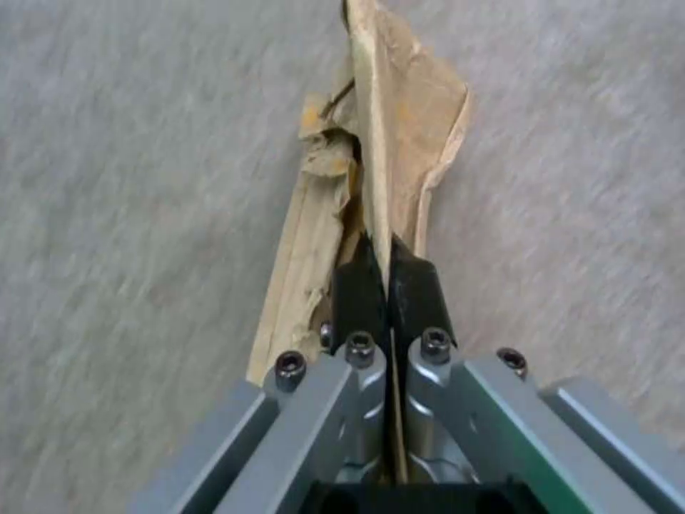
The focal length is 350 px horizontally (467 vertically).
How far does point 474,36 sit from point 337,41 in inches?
3.59

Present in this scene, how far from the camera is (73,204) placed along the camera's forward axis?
18.0 centimetres

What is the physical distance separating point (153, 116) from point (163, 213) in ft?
0.159

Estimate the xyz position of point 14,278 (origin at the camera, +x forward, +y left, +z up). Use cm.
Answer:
(16.8, 16.1, -0.7)

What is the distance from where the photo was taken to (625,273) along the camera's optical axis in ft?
0.609

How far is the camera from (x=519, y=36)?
22.9cm

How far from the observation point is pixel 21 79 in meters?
0.199

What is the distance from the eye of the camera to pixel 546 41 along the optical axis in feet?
0.752

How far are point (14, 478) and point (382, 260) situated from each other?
17.0cm

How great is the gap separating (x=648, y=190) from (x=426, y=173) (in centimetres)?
15.0

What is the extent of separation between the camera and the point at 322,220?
150 mm

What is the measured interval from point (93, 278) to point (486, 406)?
0.601ft

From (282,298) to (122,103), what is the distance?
0.457 feet

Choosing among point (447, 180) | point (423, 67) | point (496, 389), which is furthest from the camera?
point (447, 180)

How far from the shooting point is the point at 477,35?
22.8 cm

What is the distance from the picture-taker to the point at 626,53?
0.230m

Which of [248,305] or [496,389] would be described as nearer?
[496,389]

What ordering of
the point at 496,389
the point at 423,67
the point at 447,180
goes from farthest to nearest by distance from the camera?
the point at 447,180 → the point at 423,67 → the point at 496,389

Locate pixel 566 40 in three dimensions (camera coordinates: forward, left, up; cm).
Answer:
(23.1, -15.1, 11.0)

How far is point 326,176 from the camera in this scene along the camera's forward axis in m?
0.151

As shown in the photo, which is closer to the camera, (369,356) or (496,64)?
(369,356)

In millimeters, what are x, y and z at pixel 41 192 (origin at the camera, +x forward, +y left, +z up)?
(181, 159, 26)

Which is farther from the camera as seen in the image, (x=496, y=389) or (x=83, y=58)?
(x=83, y=58)
